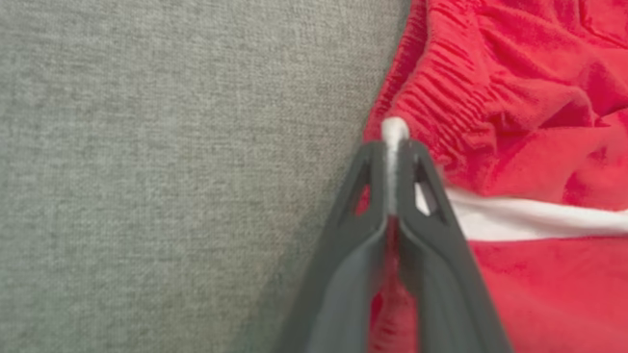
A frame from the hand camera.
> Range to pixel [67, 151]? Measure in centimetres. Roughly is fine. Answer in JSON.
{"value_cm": 11}
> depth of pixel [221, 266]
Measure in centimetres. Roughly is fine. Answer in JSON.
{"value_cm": 12}
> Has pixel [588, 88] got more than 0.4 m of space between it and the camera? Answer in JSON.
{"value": false}
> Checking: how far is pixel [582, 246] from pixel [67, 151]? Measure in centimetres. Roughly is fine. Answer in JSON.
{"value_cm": 15}
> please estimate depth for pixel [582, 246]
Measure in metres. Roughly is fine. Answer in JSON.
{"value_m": 0.15}
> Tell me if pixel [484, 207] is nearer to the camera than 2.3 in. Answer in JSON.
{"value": false}
